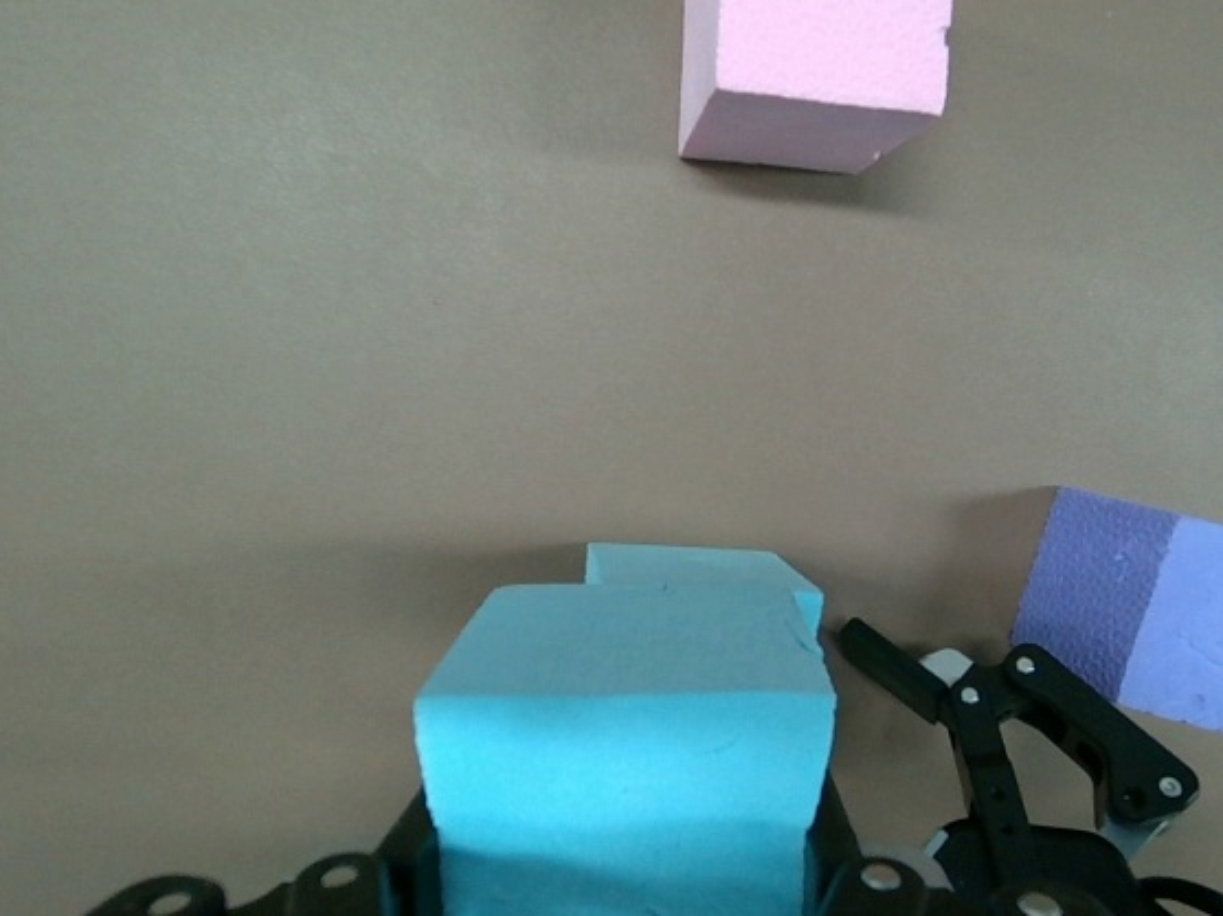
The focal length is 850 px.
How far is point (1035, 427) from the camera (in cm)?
29.5
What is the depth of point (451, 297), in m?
0.261
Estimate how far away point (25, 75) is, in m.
0.237
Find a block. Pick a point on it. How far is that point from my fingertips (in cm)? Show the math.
Where the fingertips would meet: at (634, 796), depth: about 16.4 cm
Block: at (1191, 618), depth: about 24.4 cm
Ahead = object depth - fingertip depth = 24.4 - 16.4 = 8.0 cm
Right of the fingertips: about 15.6 cm
Down from the fingertips: about -2.1 cm
Distance = sqrt(ahead^2 + right^2 + down^2) = sqrt(8.0^2 + 15.6^2 + (-2.1)^2) = 17.7 cm
